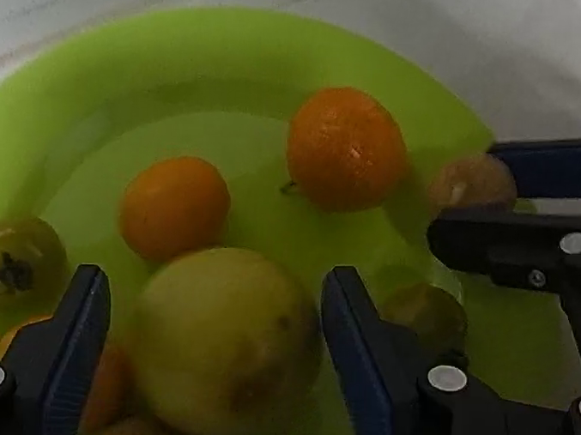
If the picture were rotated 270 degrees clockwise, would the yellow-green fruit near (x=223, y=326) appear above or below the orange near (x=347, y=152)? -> below
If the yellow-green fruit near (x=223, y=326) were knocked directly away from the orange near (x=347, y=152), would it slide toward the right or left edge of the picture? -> left
